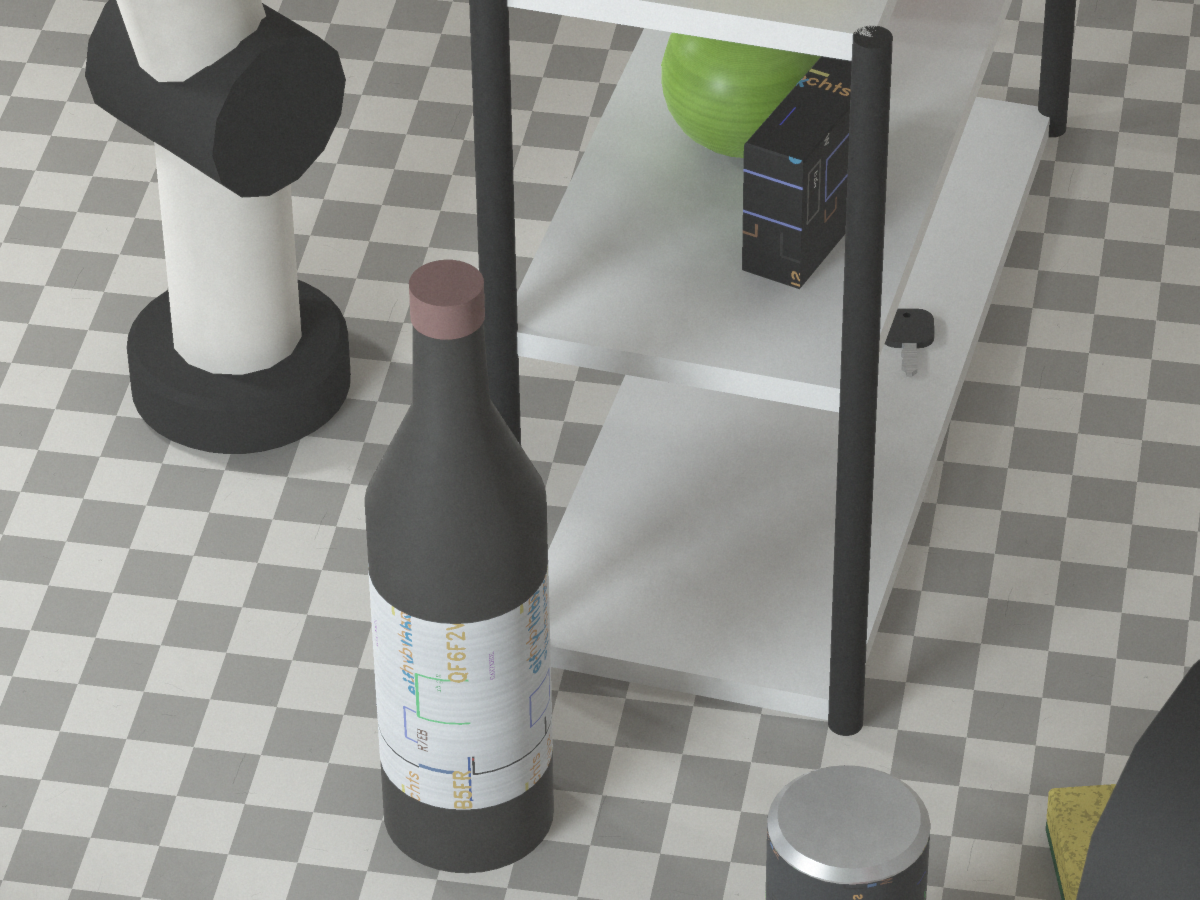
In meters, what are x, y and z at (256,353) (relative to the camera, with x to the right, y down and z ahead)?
(-0.167, -0.047, 2.060)

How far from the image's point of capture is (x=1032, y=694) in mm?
1942

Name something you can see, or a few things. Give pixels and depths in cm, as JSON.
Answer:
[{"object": "key", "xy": [911, 335], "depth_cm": 211.2}, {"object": "bottle", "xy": [459, 603], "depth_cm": 175.5}]

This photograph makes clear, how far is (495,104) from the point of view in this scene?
1746 millimetres

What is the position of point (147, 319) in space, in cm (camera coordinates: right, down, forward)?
(-22.4, -6.5, 209.8)

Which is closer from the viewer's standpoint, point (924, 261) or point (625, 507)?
point (625, 507)

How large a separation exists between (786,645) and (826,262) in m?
0.191

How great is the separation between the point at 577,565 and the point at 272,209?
223mm

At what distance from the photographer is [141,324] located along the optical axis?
2.096 m

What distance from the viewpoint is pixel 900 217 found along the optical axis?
1.891 m

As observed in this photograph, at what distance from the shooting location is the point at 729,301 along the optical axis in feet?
6.059

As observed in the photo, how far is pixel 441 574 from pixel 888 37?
28.7 cm

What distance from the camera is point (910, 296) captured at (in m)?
2.141

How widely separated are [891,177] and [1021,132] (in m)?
0.347

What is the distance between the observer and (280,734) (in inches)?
75.86

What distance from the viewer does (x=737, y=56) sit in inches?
73.89

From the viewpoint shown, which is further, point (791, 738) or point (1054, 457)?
point (1054, 457)

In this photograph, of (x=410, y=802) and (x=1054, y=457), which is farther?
(x=1054, y=457)
